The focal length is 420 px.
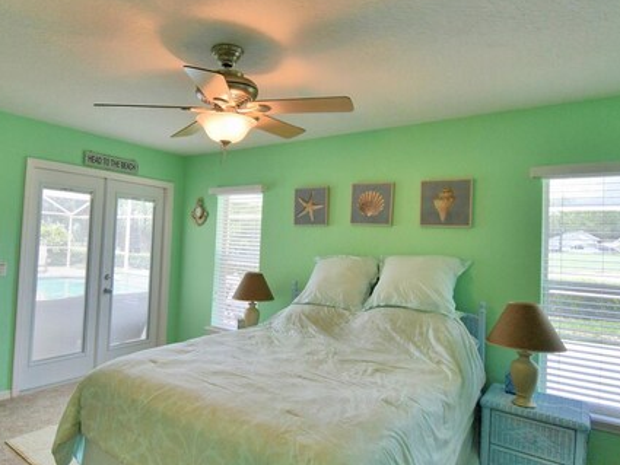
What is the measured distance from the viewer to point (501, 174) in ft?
10.5

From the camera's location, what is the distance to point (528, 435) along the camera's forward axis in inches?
99.2

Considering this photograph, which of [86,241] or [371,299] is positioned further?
[86,241]

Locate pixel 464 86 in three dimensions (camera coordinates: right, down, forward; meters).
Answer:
(0.94, -0.91, 2.72)

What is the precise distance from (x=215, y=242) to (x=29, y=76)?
98.9 inches

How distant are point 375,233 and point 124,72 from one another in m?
2.31

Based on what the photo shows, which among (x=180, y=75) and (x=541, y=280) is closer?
(x=180, y=75)

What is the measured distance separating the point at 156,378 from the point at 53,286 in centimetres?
241

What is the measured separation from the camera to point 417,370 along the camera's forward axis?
2.33 metres

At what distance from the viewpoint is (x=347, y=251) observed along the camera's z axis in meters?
3.78

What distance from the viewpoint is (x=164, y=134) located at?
386 cm

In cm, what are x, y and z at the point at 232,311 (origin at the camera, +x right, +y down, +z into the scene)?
(-85, 85, 443)

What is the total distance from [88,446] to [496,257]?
9.33ft

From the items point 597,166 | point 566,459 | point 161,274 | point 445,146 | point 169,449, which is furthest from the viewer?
point 161,274

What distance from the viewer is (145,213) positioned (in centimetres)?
449

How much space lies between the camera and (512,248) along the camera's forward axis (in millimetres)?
3120

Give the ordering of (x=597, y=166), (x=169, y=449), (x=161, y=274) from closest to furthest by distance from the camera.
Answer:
1. (x=169, y=449)
2. (x=597, y=166)
3. (x=161, y=274)

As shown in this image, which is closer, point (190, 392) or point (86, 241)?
point (190, 392)

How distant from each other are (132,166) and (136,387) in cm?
298

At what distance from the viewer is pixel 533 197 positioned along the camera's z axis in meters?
3.08

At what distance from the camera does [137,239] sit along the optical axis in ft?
14.5

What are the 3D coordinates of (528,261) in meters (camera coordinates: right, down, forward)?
(1.46, 0.20, 3.06)

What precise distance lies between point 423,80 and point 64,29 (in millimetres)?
2013
